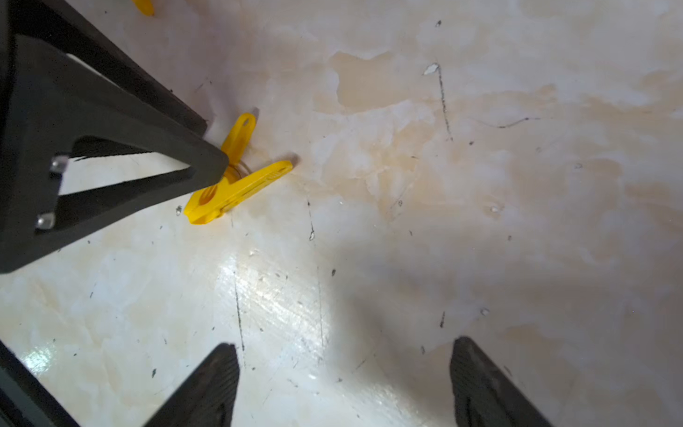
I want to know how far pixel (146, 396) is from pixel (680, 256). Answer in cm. 25 centimetres
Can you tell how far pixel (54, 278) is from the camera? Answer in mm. 190 millimetres
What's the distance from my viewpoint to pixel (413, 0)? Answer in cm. 15 centimetres
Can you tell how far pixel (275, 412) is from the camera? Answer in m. 0.15 metres
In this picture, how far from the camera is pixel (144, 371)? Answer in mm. 172 millimetres
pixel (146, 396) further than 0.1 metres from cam yes
